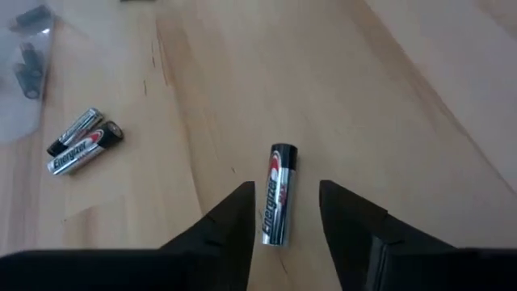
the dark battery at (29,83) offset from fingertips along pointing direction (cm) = 12.6
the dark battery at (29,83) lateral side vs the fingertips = left
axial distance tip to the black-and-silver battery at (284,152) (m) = 0.028
